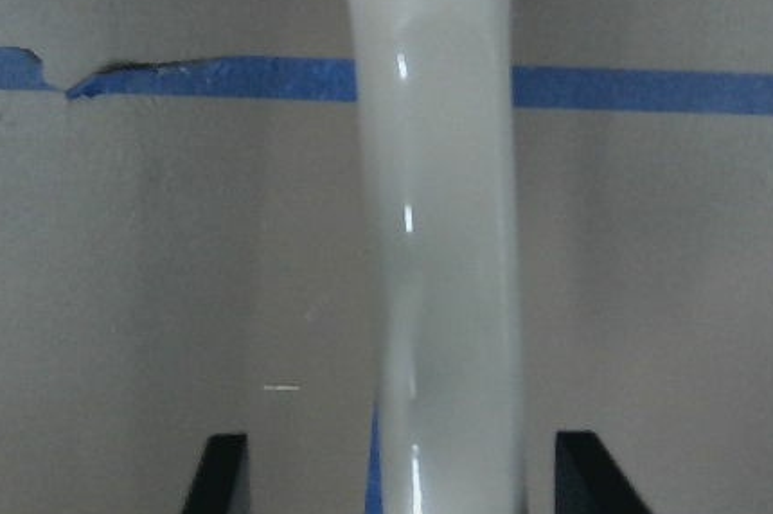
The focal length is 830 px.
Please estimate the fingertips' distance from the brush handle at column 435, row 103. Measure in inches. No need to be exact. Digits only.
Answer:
3
